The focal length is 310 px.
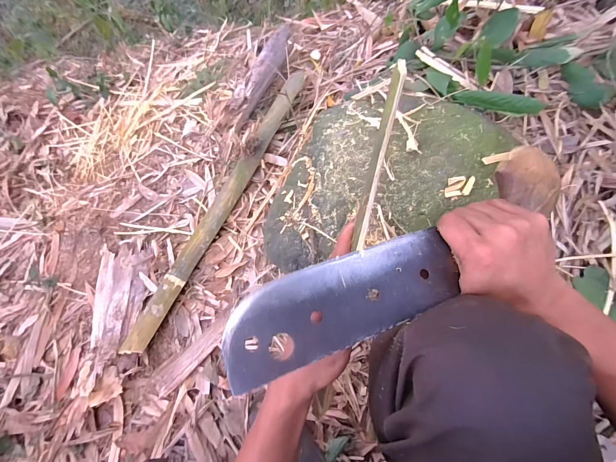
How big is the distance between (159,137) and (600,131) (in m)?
1.37

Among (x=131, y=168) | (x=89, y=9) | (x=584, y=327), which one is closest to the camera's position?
(x=584, y=327)

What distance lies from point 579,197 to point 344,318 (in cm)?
66.9

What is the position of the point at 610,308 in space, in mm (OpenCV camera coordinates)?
(538, 137, 549)

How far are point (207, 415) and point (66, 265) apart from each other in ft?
2.39

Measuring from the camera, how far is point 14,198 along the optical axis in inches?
46.07

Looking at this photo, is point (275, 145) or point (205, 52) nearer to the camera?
point (275, 145)

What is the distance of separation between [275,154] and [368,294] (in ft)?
2.73

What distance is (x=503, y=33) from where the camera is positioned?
80.4cm

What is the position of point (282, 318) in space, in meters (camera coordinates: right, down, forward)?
(-0.020, 0.067, 0.240)

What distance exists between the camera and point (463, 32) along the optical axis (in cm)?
94.9

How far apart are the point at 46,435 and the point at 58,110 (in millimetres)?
1213

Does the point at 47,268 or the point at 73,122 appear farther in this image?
the point at 73,122

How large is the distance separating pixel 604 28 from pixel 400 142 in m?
0.77

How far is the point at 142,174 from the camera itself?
3.888 feet

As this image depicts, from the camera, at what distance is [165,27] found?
166.0 centimetres

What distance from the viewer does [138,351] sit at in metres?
0.80

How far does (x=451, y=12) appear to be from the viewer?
619mm

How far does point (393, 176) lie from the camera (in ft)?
1.87

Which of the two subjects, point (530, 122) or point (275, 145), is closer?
point (530, 122)

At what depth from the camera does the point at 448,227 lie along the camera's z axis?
0.903 ft

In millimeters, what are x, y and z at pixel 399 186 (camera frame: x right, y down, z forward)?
(168, -81, 571)

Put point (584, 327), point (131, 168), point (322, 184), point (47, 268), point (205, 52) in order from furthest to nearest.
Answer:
point (205, 52), point (131, 168), point (47, 268), point (322, 184), point (584, 327)
